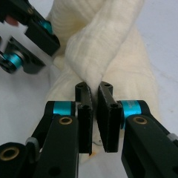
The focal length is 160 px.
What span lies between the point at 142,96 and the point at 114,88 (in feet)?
0.086

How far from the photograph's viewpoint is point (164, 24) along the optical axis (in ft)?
0.847

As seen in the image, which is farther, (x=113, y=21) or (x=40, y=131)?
(x=113, y=21)

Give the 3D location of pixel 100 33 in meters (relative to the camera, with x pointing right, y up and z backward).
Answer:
(0.007, 0.034, -0.099)

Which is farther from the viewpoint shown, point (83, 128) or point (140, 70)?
point (140, 70)

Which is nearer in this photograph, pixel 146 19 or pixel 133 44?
pixel 133 44

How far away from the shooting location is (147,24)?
0.849 ft

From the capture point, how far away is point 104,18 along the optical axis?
9.7 centimetres

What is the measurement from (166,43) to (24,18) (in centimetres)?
18.9

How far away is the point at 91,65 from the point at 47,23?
0.347ft

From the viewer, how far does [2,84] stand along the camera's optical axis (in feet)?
0.640

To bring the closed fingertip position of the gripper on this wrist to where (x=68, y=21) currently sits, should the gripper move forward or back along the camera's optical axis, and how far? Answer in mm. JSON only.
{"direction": "forward", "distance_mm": 43}

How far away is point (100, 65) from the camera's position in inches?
4.11

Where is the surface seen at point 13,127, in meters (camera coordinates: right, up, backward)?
(-0.079, -0.040, -0.163)

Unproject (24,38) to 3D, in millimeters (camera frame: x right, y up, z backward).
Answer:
(-102, 80, -244)

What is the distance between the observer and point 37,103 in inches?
7.05

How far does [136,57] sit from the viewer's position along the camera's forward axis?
0.153 m

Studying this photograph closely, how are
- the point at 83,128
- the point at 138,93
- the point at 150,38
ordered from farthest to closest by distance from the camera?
1. the point at 150,38
2. the point at 138,93
3. the point at 83,128

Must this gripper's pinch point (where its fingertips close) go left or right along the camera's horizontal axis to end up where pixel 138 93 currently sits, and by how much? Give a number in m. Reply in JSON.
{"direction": "right", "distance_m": 0.040}

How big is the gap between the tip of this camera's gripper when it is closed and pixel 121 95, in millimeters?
27

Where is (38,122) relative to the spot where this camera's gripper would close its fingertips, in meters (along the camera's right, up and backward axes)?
(-0.053, -0.029, -0.054)

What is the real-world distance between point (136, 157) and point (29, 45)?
0.725 ft

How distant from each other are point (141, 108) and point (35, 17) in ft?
0.497

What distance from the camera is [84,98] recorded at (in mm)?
87

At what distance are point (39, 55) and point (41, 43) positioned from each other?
0.047 m

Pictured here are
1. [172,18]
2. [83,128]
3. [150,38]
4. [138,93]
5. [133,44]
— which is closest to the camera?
[83,128]

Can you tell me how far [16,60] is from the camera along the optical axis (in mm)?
147
